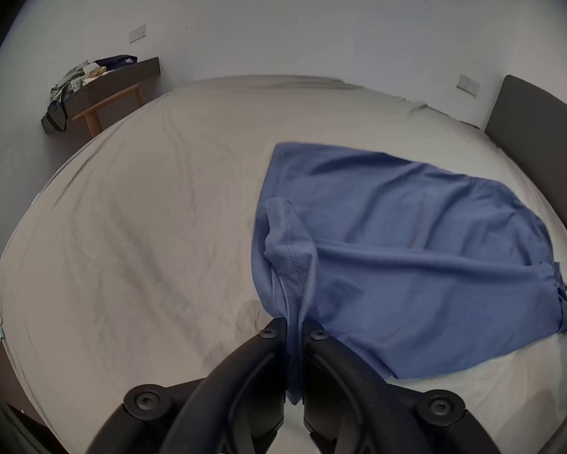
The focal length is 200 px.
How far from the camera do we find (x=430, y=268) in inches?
6.79

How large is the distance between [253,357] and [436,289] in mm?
193

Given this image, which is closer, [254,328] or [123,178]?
[254,328]

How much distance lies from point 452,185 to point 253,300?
15.06 inches

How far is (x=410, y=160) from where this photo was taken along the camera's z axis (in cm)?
35.8

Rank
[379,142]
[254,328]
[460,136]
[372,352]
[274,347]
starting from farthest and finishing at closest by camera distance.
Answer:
[460,136]
[379,142]
[254,328]
[372,352]
[274,347]

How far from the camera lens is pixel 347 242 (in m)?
0.211

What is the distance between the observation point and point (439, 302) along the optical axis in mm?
152

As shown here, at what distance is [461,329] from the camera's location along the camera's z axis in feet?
0.434

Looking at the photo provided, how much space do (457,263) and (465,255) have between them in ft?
0.196

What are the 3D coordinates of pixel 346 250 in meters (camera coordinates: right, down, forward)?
(0.061, 0.022, 0.189)

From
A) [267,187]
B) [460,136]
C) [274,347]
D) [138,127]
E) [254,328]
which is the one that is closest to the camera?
[274,347]

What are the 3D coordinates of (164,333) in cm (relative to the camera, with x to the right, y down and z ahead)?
(-11.2, 9.6, 14.9)

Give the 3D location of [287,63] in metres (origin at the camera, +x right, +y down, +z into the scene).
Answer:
(0.006, -0.934, 0.911)

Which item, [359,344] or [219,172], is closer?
[359,344]

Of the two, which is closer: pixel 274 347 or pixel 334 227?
pixel 274 347

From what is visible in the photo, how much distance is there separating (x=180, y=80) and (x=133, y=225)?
1.369 m

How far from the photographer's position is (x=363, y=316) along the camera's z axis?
15.4 centimetres

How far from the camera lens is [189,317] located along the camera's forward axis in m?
0.161

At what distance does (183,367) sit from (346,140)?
1.502ft

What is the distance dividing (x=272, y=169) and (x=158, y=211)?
177mm

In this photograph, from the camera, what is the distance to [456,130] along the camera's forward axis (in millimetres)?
619

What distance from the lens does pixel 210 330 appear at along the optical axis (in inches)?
6.12
